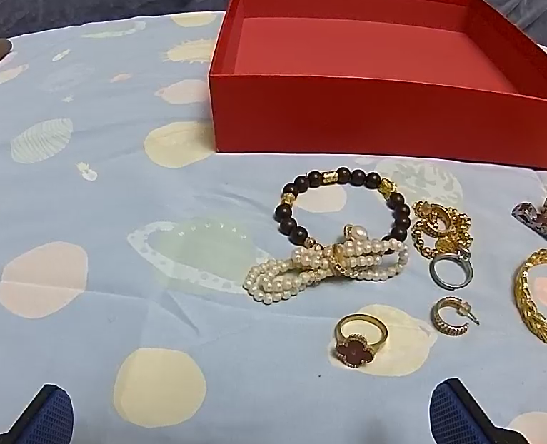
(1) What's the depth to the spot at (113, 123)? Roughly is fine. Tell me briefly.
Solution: 278 mm or so.
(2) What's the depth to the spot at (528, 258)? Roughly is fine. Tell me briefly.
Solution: 198 mm or so.
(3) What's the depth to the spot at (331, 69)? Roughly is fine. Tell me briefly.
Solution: 330 mm or so.
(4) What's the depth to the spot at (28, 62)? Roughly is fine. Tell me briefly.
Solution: 371 mm or so.
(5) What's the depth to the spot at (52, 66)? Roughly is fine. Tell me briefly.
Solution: 356 mm or so.
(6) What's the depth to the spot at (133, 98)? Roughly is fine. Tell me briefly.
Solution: 300 mm or so.
